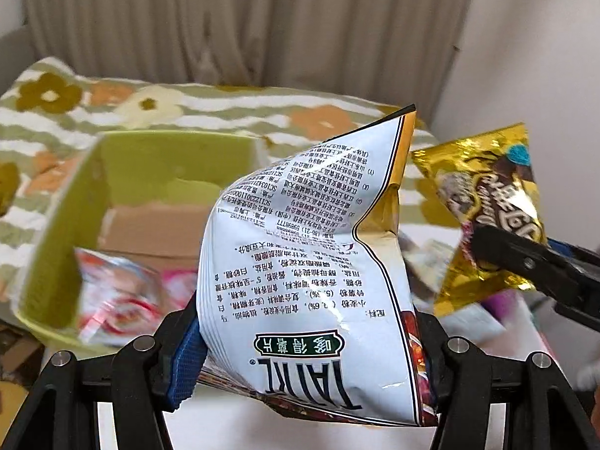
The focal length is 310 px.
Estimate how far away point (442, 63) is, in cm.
111.6
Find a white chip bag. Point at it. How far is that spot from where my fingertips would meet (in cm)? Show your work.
Where the fingertips would meet: at (304, 289), depth ≈ 13.1 cm
White chip bag: at (308, 281), depth ≈ 8.4 cm
Forward = object depth − fingertip depth = 8.4 − 13.1 = -4.7 cm
Right of the fingertips ≈ 0.1 cm
Down from the fingertips ≈ -1.5 cm
Total distance = √(forward² + right² + down²) = √((-4.7)² + 0.1² + (-1.5)²) = 4.9 cm
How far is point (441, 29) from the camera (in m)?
1.03
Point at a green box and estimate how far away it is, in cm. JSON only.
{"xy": [70, 222], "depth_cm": 26.0}
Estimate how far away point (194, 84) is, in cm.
103.0
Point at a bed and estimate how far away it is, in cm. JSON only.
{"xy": [204, 108], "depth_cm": 95.3}
